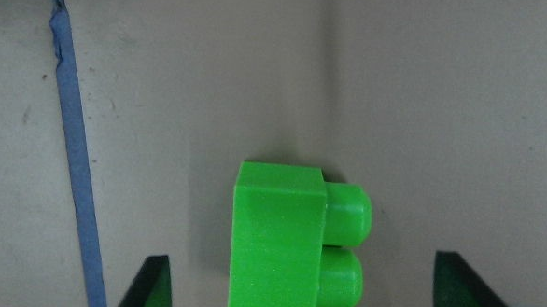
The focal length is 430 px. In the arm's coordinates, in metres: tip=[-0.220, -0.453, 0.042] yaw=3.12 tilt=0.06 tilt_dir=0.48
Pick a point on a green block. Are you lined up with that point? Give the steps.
Green block: pixel (288, 257)
Spot straight below the gripper: (299, 243)
Gap right in the picture ≈ -0.005 m
Gap up in the picture ≈ -0.006 m
Picture right, in the arm's axes = (cos(yaw), sin(yaw)) = (cos(3.12), sin(3.12)) = (-1.000, 0.022)
Picture up, in the arm's axes = (-sin(yaw), cos(yaw)) = (-0.022, -1.000)
Move = gap right · picture right + gap up · picture up = -0.005 · (-1.000, 0.022) + (-0.006) · (-0.022, -1.000) = (0.005, 0.006) m
New position = tip + move = (-0.220, -0.453) + (0.005, 0.006) = (-0.215, -0.447) m
Distance to move = √(0.005² + 0.006²) = 0.008 m
Lined up (within 0.02 m)? 0.008 < 0.02, so yes
